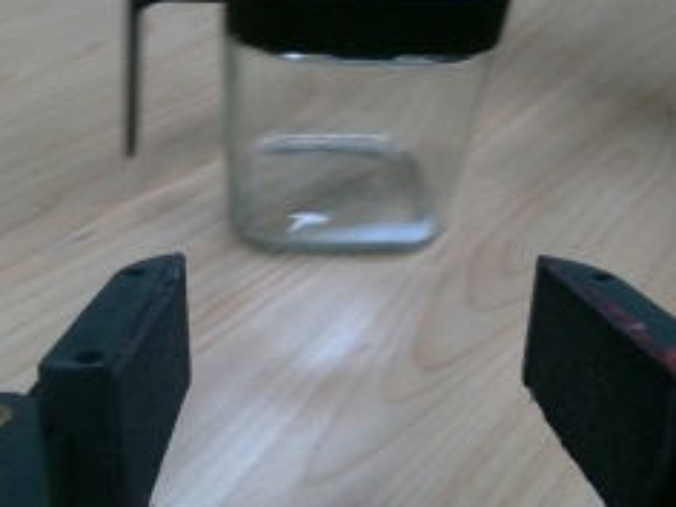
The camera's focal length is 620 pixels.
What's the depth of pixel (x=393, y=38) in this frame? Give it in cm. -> 15.0 centimetres
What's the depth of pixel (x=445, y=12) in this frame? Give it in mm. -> 148 millimetres
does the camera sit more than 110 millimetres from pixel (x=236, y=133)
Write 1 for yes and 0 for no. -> 1
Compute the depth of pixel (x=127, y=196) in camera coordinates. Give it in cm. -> 21.1 centimetres
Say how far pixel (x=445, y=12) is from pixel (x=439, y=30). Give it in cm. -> 0.4 centimetres
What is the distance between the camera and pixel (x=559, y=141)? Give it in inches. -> 10.4 inches
